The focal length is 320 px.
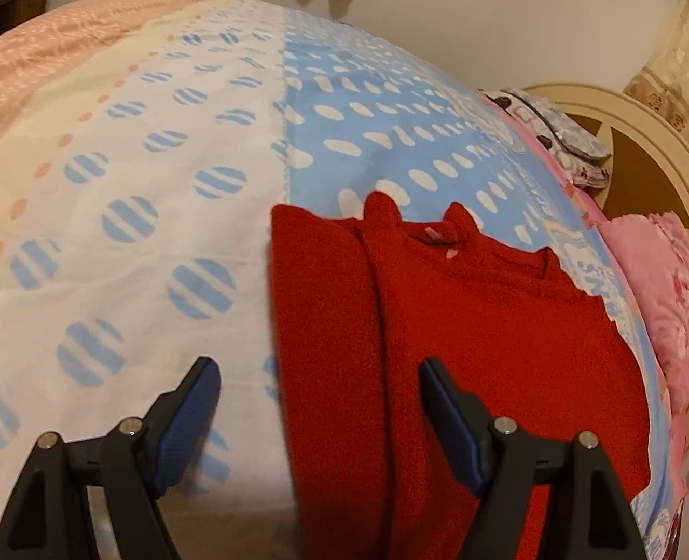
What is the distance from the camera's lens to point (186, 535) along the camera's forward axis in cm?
7.4

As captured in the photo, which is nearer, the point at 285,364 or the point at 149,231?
the point at 285,364

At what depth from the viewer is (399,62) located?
2.210 ft

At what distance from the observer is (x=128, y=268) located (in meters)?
0.119

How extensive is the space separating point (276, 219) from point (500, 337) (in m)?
0.150

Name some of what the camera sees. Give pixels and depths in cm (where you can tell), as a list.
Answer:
- bed cover [128,215]: 13.2 cm
- red knit garment [459,340]: 16.1 cm
- cream headboard [646,132]

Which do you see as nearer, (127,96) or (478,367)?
(478,367)

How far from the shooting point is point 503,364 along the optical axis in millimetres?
169

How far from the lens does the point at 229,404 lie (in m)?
0.110

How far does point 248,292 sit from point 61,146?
165 millimetres

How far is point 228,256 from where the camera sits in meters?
0.146

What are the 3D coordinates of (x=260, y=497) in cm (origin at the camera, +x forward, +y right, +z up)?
(9.4, -2.9, -8.0)

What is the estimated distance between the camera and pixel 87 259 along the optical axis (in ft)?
0.361

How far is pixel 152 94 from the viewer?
19.1 cm

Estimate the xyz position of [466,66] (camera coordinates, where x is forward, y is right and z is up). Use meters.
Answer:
(1.711, 0.879, 1.458)

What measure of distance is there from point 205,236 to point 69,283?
0.235 feet

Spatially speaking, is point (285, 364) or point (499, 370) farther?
point (499, 370)

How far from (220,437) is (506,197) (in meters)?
0.399
